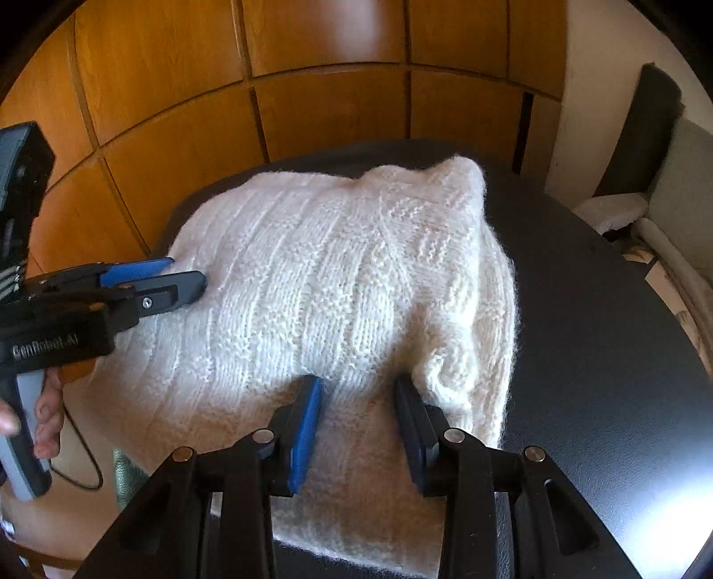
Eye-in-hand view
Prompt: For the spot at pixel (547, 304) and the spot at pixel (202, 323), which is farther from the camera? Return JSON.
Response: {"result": "spot at pixel (547, 304)"}

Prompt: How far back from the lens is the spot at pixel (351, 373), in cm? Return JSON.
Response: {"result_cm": 11.3}

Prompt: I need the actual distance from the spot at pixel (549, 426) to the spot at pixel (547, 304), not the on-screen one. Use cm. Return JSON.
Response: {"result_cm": 10.3}

